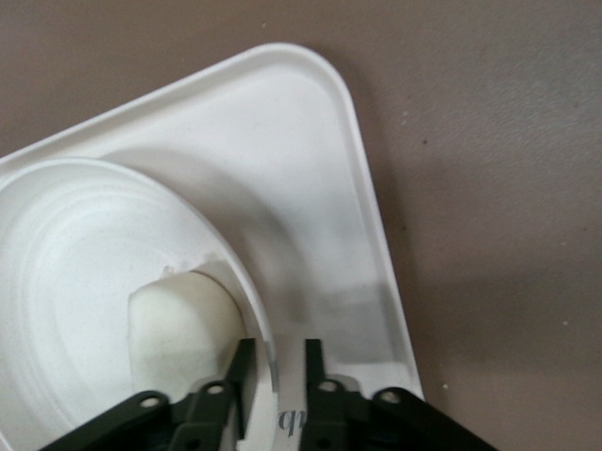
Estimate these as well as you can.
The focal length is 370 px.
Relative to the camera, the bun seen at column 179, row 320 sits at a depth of 151 mm.
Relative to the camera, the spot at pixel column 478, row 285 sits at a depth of 150 mm.
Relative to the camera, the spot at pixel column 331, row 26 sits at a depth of 152 mm.
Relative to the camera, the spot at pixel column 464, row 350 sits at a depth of 157 mm.
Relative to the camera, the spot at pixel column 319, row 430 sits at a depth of 89 mm.
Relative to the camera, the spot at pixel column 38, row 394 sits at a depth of 215 mm.
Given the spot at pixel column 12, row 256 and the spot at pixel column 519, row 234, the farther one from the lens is the spot at pixel column 12, row 256.
